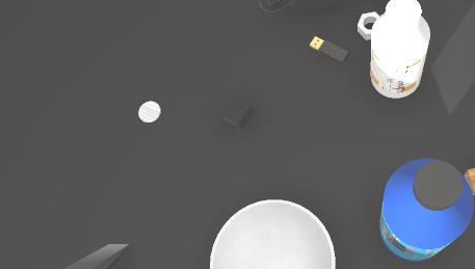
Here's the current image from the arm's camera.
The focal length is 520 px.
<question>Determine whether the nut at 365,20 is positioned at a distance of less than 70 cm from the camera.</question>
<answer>yes</answer>
